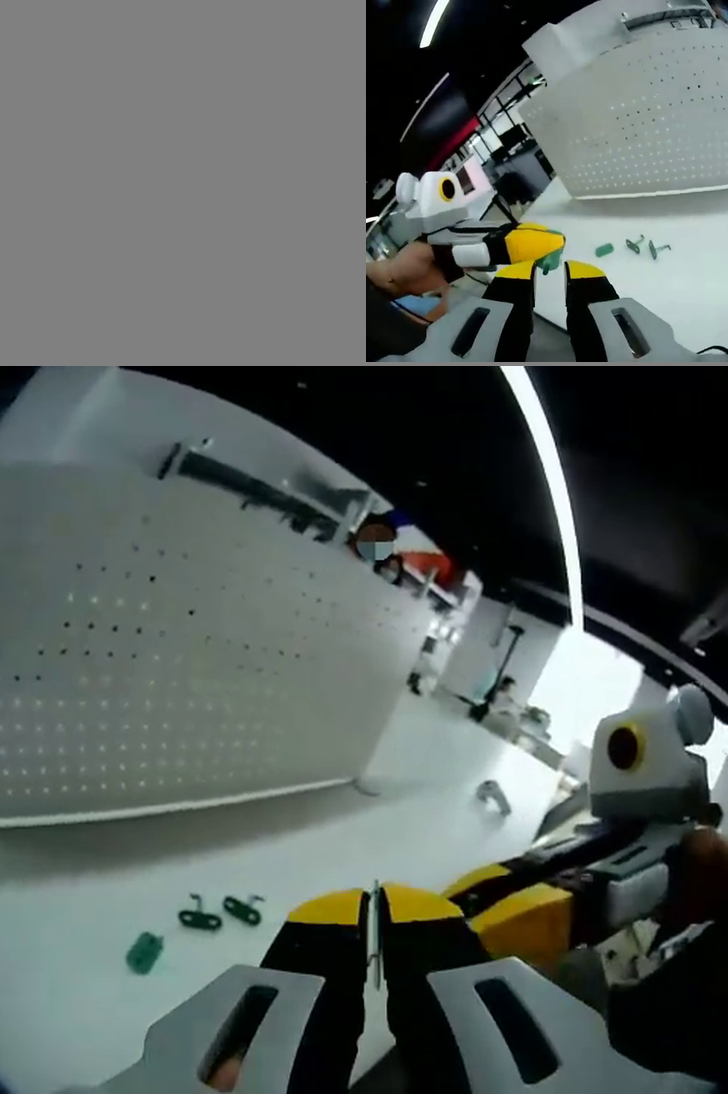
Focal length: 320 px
[request] Tell me which of the small metal bracket at pixel (492, 795) and the white pegboard mounting plate at pixel (181, 639) sits nearer to the lens.
[reply] white pegboard mounting plate
[request] Range to the point at (225, 948) in meters? No need to be exact. Digits only.
[reply] 0.23
[request] camera to the point at (536, 716) distance pls
(in meters) No need to be exact. Digits only.
[reply] 3.59
